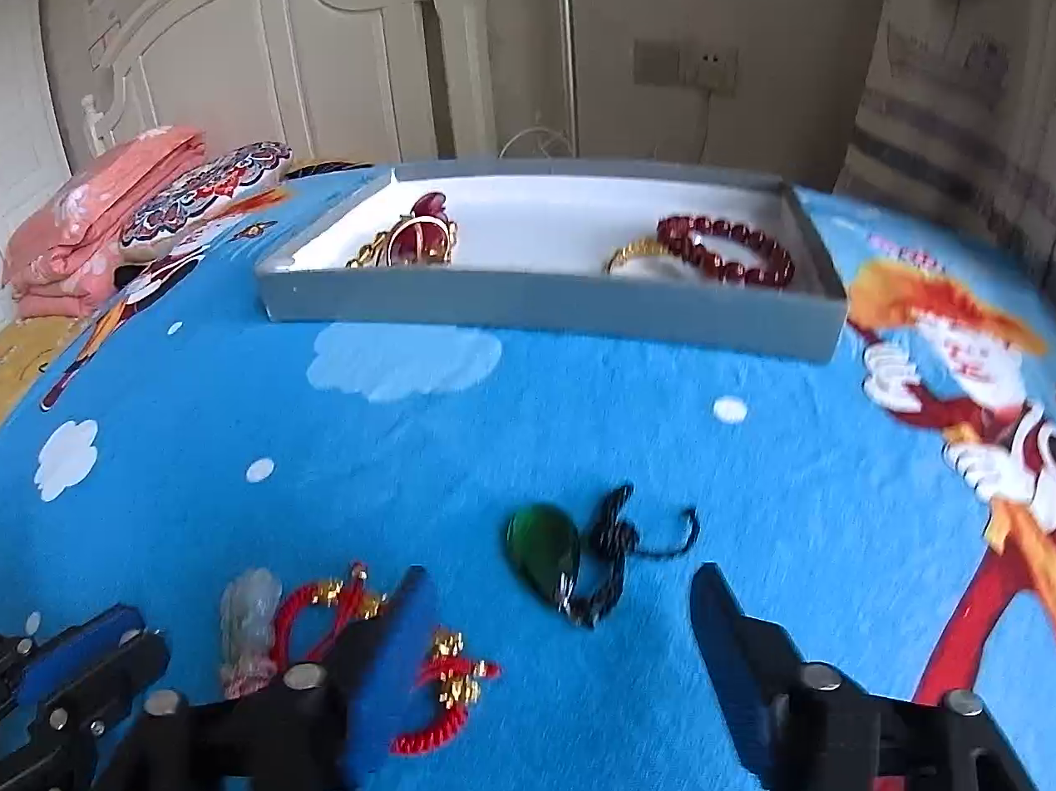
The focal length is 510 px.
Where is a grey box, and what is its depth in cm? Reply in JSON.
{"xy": [799, 323], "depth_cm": 18.8}
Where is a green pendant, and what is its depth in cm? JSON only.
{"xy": [540, 533], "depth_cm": 15.0}
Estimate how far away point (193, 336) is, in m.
0.253
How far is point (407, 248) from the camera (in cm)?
27.0
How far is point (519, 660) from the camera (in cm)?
12.7
